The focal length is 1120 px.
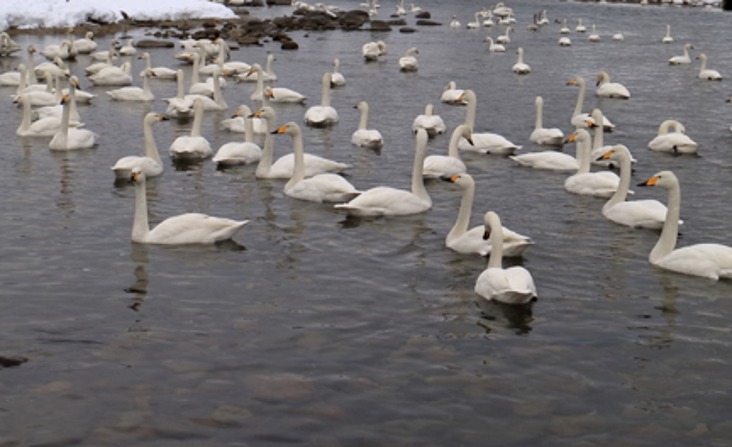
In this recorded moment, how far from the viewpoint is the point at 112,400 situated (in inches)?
321

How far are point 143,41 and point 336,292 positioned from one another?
29.8 m

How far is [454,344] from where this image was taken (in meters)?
9.44

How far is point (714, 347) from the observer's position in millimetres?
9464

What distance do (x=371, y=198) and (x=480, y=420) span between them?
5.92 meters

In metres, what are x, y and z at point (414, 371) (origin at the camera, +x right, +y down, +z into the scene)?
(0.37, 1.13, 8.82)

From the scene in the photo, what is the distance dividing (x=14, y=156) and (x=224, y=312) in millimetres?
8606

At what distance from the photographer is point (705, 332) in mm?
9817

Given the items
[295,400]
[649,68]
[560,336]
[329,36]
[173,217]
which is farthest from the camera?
[329,36]

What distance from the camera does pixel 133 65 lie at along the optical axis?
31318mm

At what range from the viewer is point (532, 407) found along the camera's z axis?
822 cm

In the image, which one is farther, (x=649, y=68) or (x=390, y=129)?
(x=649, y=68)

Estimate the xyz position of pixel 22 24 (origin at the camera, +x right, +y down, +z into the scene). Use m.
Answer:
(-13.24, -7.66, 42.31)

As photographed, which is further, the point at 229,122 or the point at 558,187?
the point at 229,122

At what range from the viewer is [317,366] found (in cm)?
885

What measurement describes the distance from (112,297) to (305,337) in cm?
213

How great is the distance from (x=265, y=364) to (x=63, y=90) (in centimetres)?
1443

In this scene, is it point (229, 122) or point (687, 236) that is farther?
point (229, 122)

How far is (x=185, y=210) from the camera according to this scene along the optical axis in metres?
14.2

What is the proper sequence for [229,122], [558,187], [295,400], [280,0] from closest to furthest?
[295,400]
[558,187]
[229,122]
[280,0]

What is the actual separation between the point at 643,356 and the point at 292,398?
293 cm

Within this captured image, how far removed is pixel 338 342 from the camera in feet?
30.7

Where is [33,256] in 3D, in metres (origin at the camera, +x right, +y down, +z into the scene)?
(-3.49, 0.34, 11.74)
